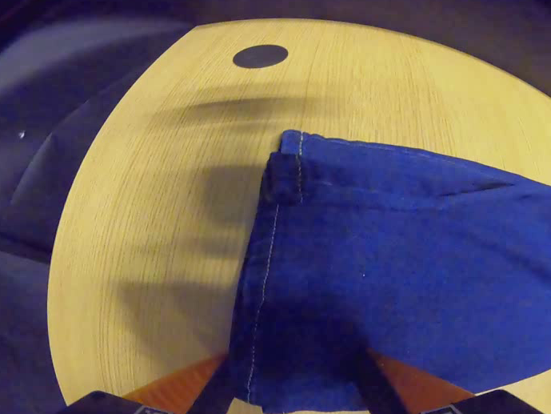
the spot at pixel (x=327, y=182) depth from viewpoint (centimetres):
16.0
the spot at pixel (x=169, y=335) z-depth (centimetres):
14.2
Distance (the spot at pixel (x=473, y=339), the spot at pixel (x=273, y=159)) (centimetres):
19.1
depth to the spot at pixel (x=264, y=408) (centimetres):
10.9
